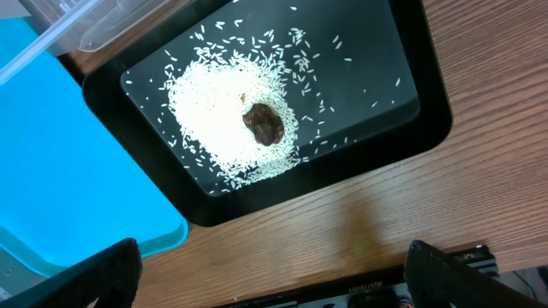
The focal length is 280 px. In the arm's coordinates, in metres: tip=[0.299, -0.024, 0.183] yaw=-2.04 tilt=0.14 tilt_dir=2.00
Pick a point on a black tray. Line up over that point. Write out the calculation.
Black tray: at (406, 127)
Going straight down, the gripper lands at: (290, 88)
Error right in the image ~ 0.109 m
Error up in the image ~ -0.032 m
Image right, in the arm's axes = (cos(yaw), sin(yaw)) = (cos(-2.04), sin(-2.04)) = (-0.452, -0.892)
Image up, in the arm's axes = (-sin(yaw), cos(yaw)) = (0.892, -0.452)
Move = error right * image right + error up * image up = 0.109 * (-0.452, -0.892) + (-0.032) * (0.892, -0.452) = (-0.078, -0.083) m
Target = tip + move = (0.299, -0.024) + (-0.078, -0.083) = (0.221, -0.107) m
Length of the move = sqrt((-0.078)**2 + (-0.083)**2) = 0.114 m
Lined up to begin with (within 0.02 m)? 0.114 >= 0.02, so no
